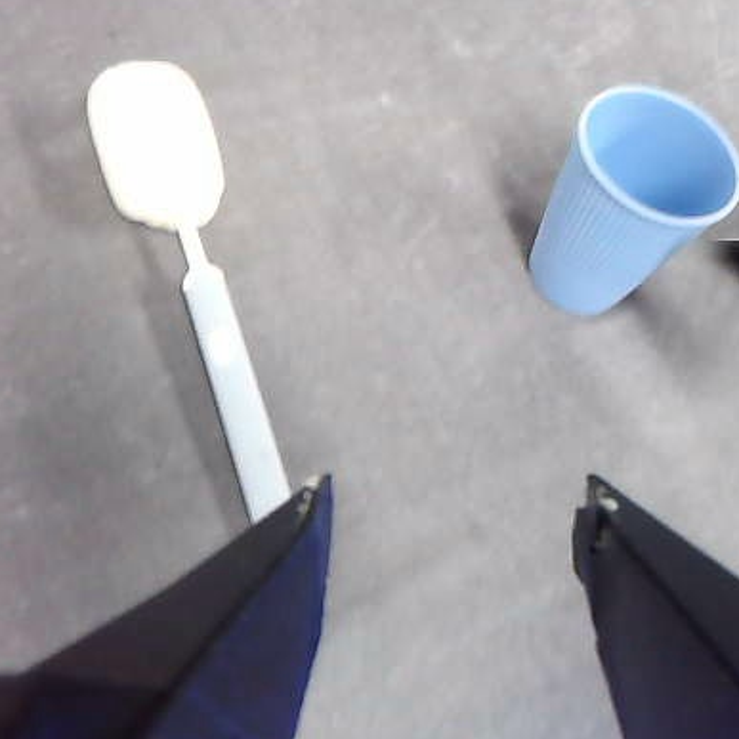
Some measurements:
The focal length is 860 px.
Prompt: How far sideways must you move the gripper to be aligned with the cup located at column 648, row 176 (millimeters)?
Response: 100 mm right.

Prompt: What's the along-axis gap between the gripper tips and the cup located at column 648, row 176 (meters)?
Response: 0.340 m.

